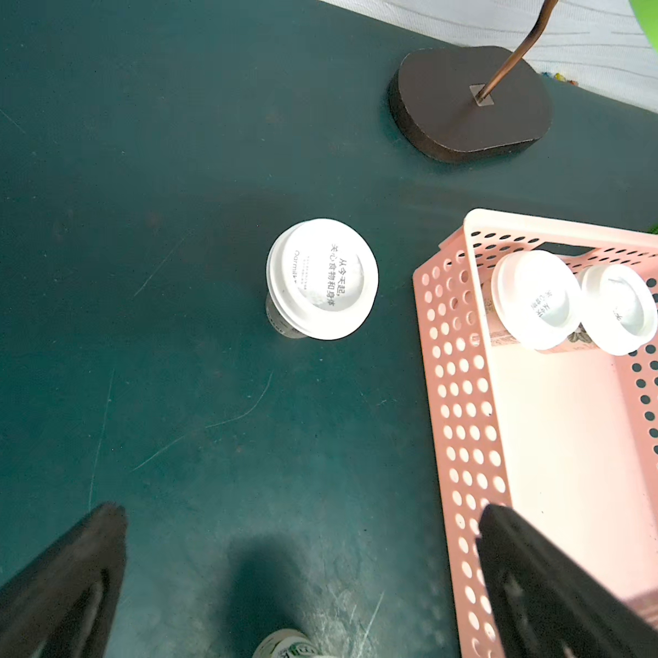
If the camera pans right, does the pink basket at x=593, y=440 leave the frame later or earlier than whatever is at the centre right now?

Later.

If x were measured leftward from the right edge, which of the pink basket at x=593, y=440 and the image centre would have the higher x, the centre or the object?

The centre.

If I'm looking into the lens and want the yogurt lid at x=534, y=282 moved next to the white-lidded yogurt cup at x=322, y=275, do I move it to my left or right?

Right.

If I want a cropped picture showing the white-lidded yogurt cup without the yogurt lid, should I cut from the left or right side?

Right.

